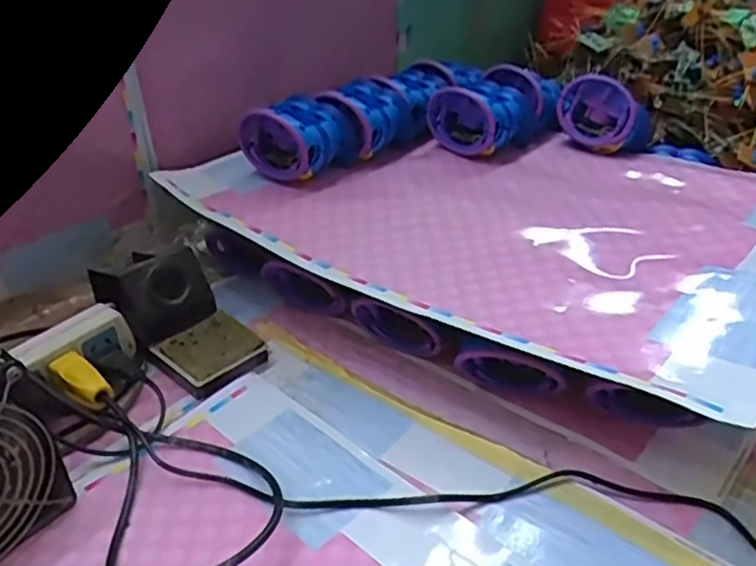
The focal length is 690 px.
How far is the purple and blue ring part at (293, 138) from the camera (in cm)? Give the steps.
Opposite edges: (246, 157), (350, 120)
Real size: about 10.8 cm
Apparent size = sqrt((350 - 246)^2 + (157 - 120)^2) = 110 px
Distance = focal length * real size / apparent size = 690 * 10.8 / 110 = 67.7 cm
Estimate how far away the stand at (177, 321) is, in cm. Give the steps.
Opposite edges: (133, 254), (233, 380)
Real size: about 13.3 cm
Apparent size = sqrt((233 - 133)^2 + (380 - 254)^2) = 161 px
Distance = focal length * real size / apparent size = 690 * 13.3 / 161 = 57.0 cm
